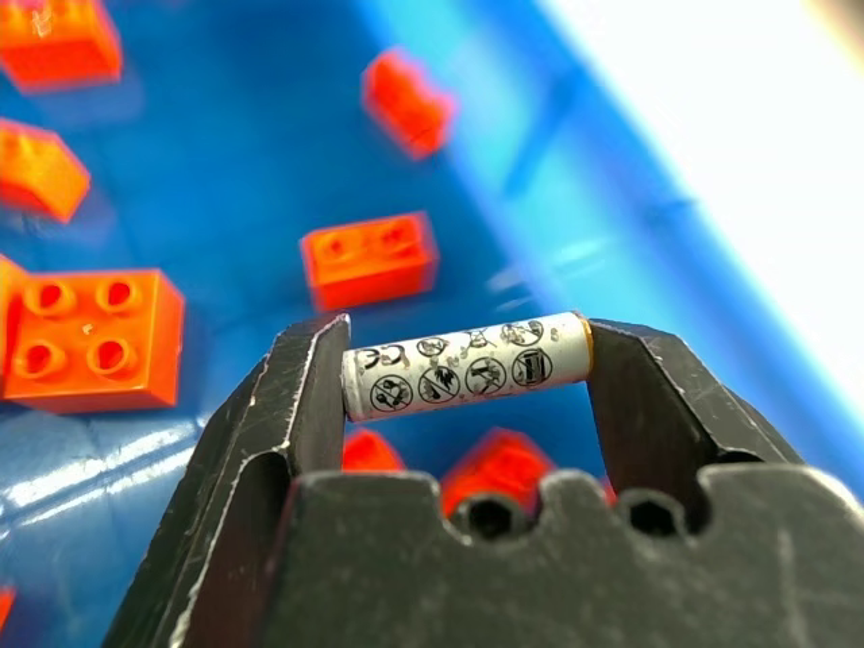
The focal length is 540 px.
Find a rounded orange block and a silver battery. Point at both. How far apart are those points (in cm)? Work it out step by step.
Rounded orange block: at (97, 343), depth ≈ 12.3 cm
Silver battery: at (451, 370), depth ≈ 10.1 cm
Difference across the image ≈ 8.1 cm
Depth difference = 12.3 − 10.1 = 2.2 cm
Straight-line distance = √(difference across the image² + depth difference²) = √(8.1² + 2.2²) = 8.4 cm
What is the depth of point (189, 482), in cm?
6.2
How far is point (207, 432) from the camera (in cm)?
6.8
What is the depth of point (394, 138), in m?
0.180
